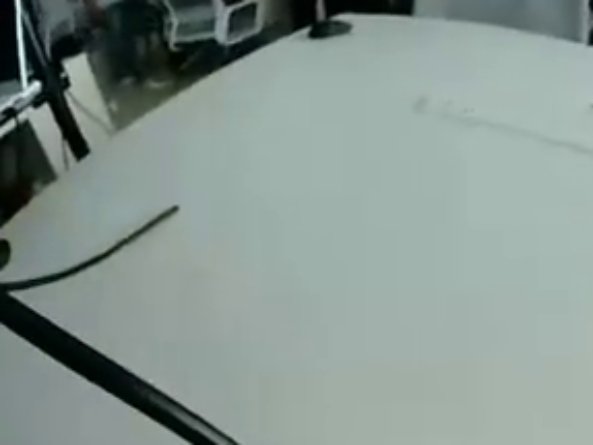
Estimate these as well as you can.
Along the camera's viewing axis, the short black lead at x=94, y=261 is 405 mm out.
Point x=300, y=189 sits 432 mm from the camera.
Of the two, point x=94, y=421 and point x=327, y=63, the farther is point x=327, y=63.
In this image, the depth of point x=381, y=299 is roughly 300 mm.
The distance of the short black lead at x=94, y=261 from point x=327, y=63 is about 552 mm.
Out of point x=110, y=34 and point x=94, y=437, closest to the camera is point x=94, y=437.
